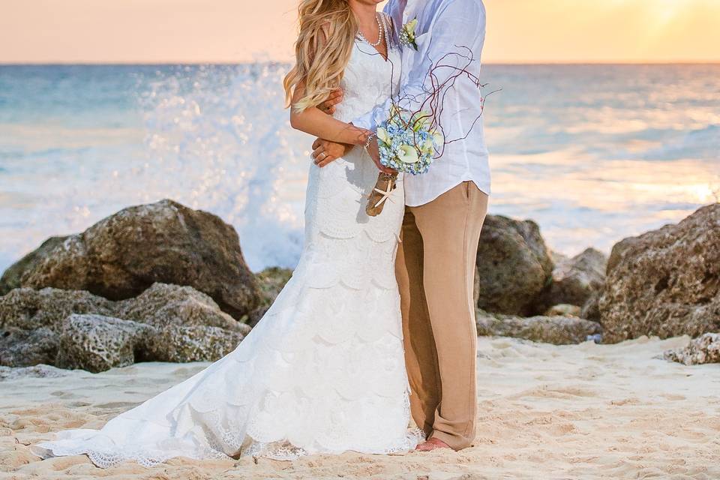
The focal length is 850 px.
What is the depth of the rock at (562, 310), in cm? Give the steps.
Endpoints: (546, 310), (581, 312)
Real size ~ 36.6 cm
Apparent size = sqrt((581 - 546)**2 + (312 - 310)**2) = 35 px
Depth = focal length * real size / apparent size = 850 * 36.6 / 35 = 888.9 cm
